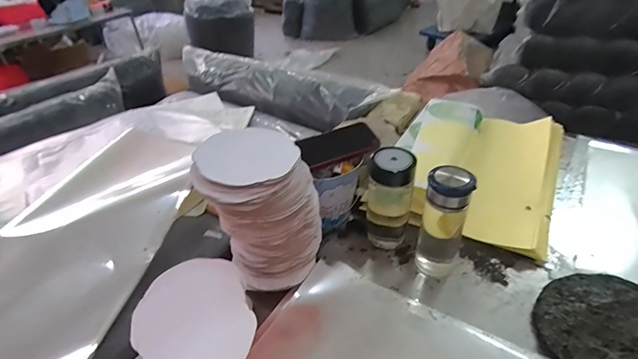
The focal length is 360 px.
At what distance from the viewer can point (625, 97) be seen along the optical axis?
84.80 inches

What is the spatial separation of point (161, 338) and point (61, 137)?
0.859 metres

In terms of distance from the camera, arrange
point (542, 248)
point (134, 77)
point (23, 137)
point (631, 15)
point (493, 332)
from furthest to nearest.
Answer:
point (631, 15) > point (134, 77) > point (23, 137) > point (542, 248) > point (493, 332)

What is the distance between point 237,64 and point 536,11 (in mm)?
1968

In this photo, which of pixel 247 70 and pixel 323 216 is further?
pixel 247 70

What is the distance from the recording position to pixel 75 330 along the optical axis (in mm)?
558

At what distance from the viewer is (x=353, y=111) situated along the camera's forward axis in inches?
41.14

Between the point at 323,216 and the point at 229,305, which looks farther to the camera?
the point at 323,216

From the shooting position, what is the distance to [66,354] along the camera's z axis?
0.514m

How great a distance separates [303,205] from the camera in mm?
530

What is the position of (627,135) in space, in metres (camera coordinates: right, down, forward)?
(1.905, -0.269, 2.242)

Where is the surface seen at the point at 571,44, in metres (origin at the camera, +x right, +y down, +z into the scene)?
(1.566, -0.840, 2.258)

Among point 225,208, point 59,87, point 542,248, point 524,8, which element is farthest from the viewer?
point 524,8

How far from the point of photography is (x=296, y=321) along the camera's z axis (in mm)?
572

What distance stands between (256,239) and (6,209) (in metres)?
0.673

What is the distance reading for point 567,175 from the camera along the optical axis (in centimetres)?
84.2

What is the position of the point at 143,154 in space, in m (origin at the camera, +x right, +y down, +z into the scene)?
(-0.419, -0.059, 0.869)

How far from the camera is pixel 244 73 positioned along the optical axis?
1.306 metres

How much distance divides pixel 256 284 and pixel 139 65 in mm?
1394

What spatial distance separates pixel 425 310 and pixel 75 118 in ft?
3.841

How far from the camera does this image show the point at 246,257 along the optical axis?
23.76 inches

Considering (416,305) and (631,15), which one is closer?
(416,305)

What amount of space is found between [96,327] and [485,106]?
2.157m
